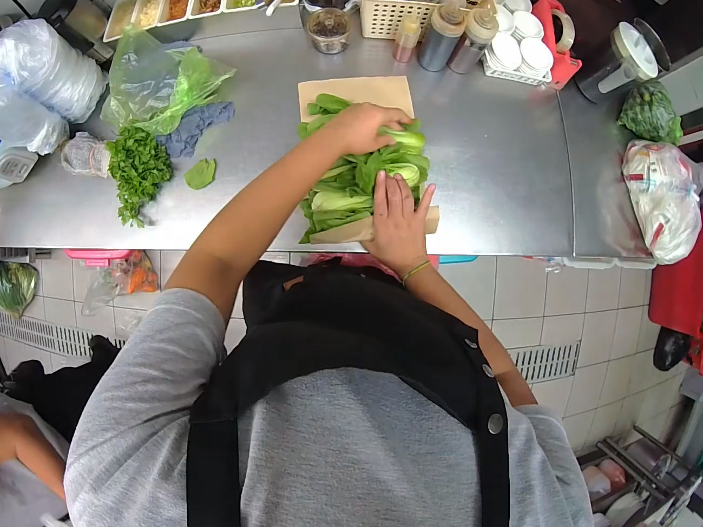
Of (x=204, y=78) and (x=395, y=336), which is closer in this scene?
(x=395, y=336)

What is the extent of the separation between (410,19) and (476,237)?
40.4 cm

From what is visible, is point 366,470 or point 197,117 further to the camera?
point 197,117

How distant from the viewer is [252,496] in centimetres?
13.4

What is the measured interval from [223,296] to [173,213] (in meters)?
0.347

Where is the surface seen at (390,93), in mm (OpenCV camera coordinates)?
(81, -313, 558)

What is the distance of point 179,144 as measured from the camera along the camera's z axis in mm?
535

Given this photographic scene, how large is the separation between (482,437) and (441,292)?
280 mm

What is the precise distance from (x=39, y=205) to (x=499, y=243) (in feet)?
3.424

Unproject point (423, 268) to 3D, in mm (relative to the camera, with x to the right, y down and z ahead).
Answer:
(107, 8, 486)

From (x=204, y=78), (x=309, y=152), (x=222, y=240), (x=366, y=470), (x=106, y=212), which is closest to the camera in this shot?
(x=366, y=470)

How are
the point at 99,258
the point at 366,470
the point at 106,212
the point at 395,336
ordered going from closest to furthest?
the point at 366,470 < the point at 395,336 < the point at 106,212 < the point at 99,258

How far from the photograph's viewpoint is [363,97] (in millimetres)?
554

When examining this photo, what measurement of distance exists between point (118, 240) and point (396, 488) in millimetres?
670

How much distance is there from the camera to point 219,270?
0.315m

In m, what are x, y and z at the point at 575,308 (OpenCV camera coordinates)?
(1.178, 0.237, 1.433)

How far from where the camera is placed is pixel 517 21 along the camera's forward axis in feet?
1.613

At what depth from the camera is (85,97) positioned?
0.455 metres

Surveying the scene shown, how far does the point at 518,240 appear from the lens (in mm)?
592

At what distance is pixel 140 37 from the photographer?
0.446 m

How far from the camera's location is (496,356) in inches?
15.33

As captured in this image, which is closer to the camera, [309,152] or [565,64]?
[309,152]

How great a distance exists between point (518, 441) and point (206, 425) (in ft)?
0.718
